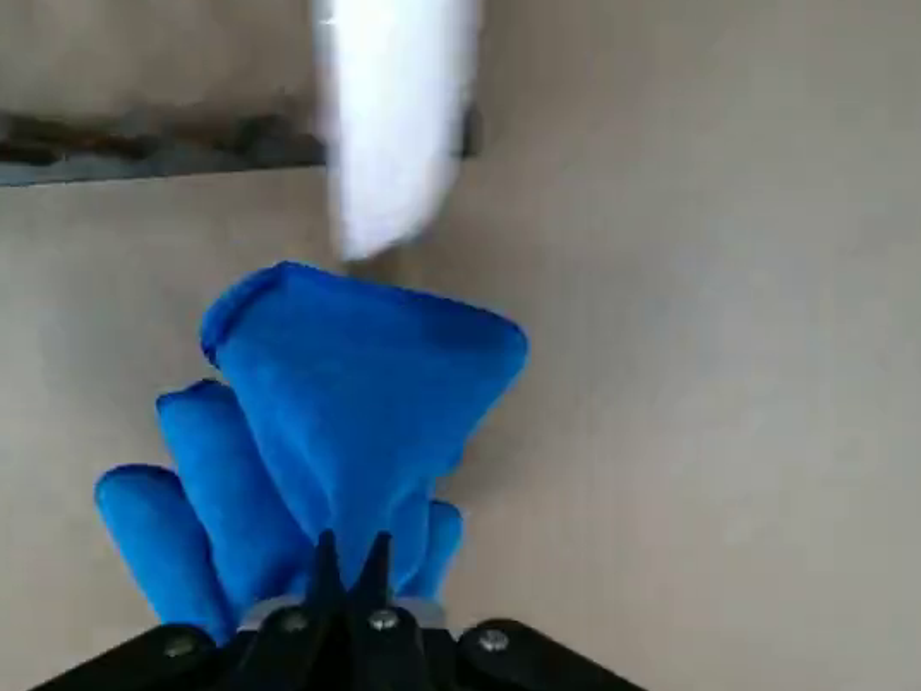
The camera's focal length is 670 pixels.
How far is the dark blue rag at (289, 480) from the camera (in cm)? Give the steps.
Real span ~ 9.1 cm
Edge pixels: (241, 618), (360, 282)
Apparent span = sqrt((360 - 241)**2 + (618 - 282)**2) = 356 px
Depth = focal length * real span / apparent span = 670 * 9.1 / 356 = 17.1 cm
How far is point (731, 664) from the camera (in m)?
0.330
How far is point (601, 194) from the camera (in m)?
0.281
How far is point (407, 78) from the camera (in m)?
0.147
